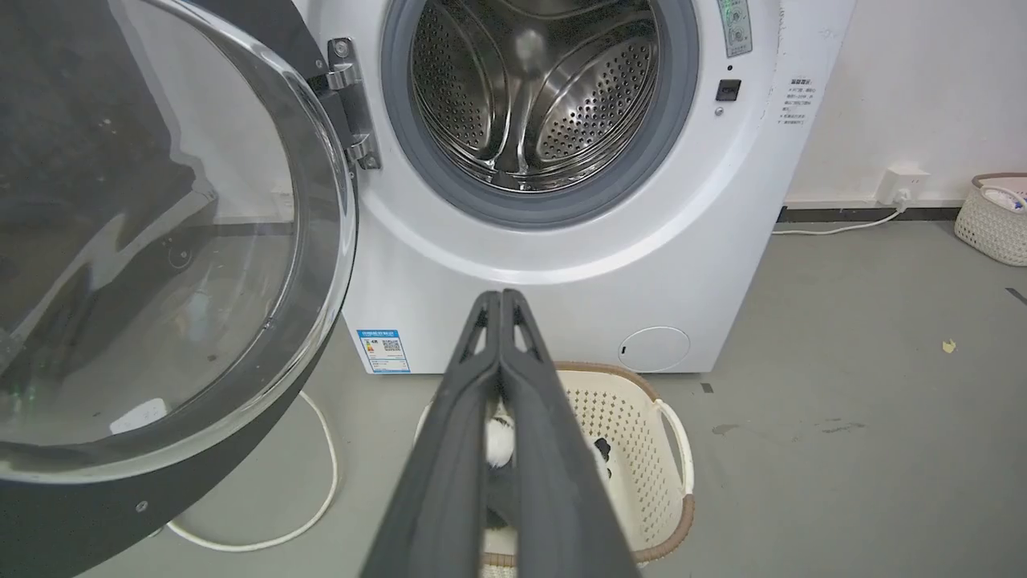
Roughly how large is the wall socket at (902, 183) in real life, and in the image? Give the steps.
Physical size ≈ 10.0 cm
Edges: (893, 203), (910, 166)
Size in pixels = sqrt((910 - 893)^2 + (203 - 166)^2) = 41 px
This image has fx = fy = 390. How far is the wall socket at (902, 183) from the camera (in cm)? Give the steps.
Distance from the camera = focal length * physical size / size in pixels = 390 * 10.0 / 41 = 95.1 cm
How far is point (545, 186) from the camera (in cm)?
53.4
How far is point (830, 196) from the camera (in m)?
1.028
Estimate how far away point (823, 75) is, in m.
0.380
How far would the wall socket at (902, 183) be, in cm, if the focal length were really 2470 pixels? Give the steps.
Distance from the camera = focal length * physical size / size in pixels = 2470 * 10.0 / 41 = 602.4 cm
